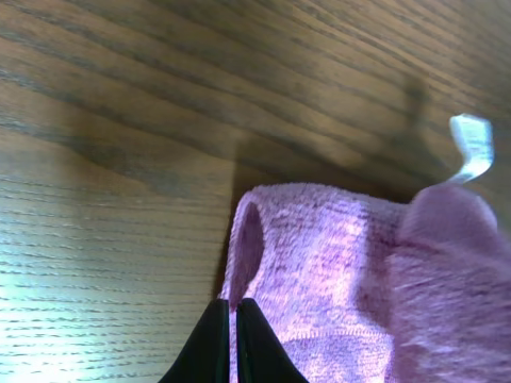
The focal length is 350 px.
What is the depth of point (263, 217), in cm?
15.1
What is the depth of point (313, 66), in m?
0.161
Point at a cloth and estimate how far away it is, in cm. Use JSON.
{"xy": [393, 287], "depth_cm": 17.3}
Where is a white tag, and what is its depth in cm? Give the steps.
Position in the image: (472, 128)
Edge pixels: (470, 179), (472, 116)
Apparent size = √((472 - 470)² + (179 - 116)²) = 63 px
Physical size ≈ 4.0 cm
Distance from the camera = focal length × physical size / apparent size = 350 × 4.0 / 63 = 22.2 cm
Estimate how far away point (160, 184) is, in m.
0.140
